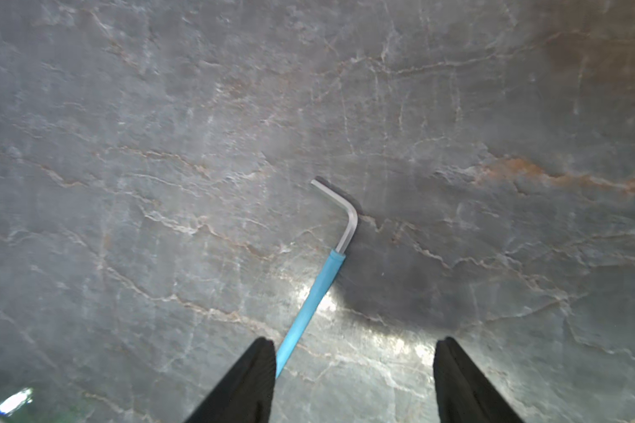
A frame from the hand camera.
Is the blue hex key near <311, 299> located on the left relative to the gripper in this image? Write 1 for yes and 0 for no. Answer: 1
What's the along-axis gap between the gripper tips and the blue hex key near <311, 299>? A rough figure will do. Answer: 3 centimeters
